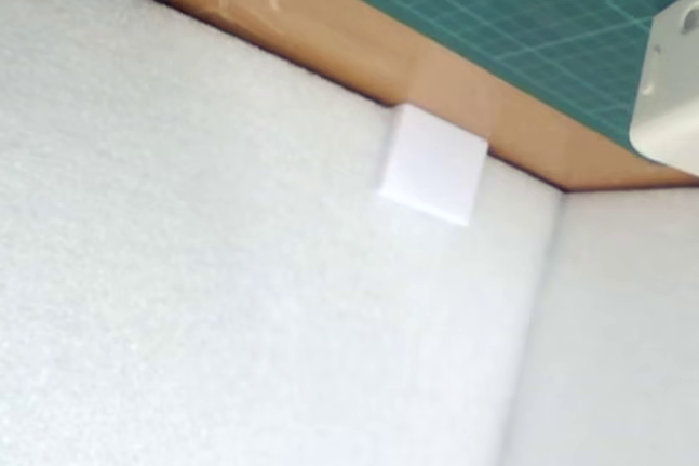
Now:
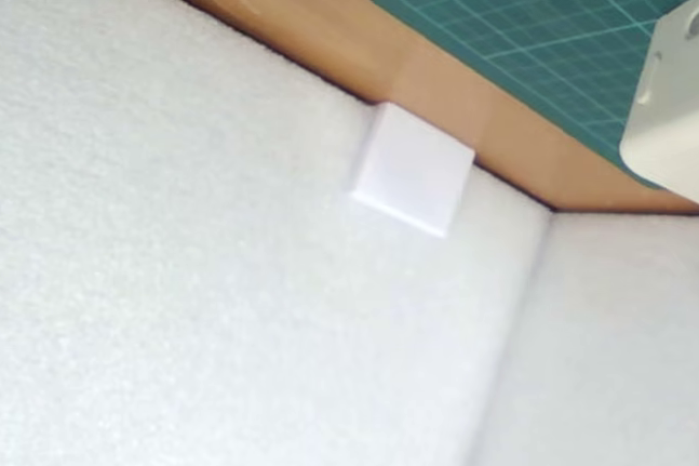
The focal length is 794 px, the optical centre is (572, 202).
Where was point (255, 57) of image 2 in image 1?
[280, 72]
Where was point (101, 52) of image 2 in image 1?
[142, 80]
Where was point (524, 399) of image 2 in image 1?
[552, 369]
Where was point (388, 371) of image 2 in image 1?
[425, 352]
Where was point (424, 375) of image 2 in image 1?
[458, 354]
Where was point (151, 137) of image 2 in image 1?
[194, 154]
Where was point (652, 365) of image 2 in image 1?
[669, 328]
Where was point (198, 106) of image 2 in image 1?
[233, 122]
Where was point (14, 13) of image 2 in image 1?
[60, 50]
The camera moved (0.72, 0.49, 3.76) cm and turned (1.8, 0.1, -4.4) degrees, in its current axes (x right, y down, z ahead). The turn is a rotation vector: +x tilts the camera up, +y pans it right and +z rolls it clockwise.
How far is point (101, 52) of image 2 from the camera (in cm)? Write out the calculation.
Same point in image 1: (142, 80)
Lens distortion: too large to triangulate
Estimated depth ≈ 42.7 cm
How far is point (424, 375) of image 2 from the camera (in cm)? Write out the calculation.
Same point in image 1: (458, 354)
Lens distortion: small
With the camera's turn undone = (458, 354) rotated by (-1.8, -0.1, 4.4) degrees = (443, 371)
Shift in x = 443 - 424 = 19 px
Pixels from centre = 443 - 572 = -129 px
Depth = (focal length * move right - pixels from centre * move ahead) / shift = (794 * 0.72 - (-129) * 3.76) / 19 = (571.68 - (-485.04)) / 19 = 1056.72 / 19 = 55.6 cm
